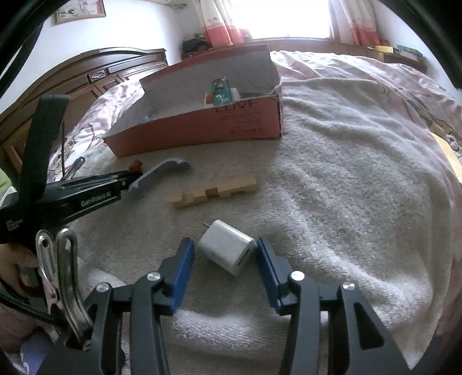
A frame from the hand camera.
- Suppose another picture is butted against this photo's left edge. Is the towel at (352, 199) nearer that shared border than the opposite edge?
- No.
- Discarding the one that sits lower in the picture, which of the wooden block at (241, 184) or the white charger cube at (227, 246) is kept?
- The wooden block.
